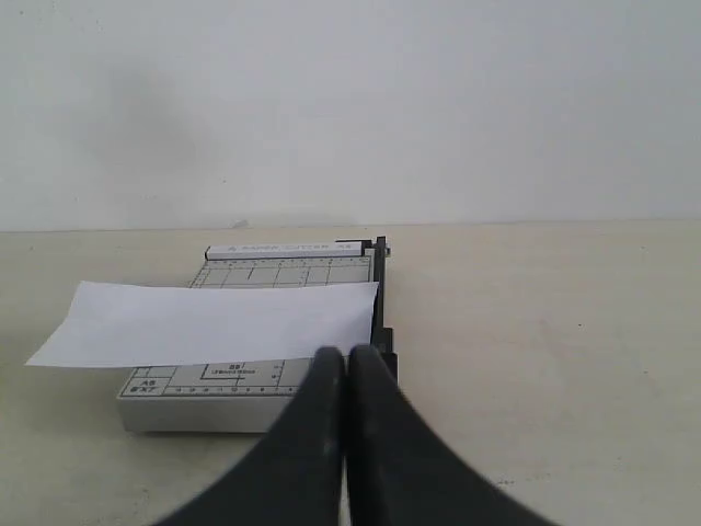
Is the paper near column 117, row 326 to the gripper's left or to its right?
I'd say left.
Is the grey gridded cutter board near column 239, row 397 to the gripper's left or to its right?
I'd say left.
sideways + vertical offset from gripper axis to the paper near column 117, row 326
It's 7.3 in left and 5.9 in down in the gripper's frame.
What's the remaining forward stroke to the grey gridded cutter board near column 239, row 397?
About 8.2 in.
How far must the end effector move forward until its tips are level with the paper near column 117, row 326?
11.6 in in the pointing direction.
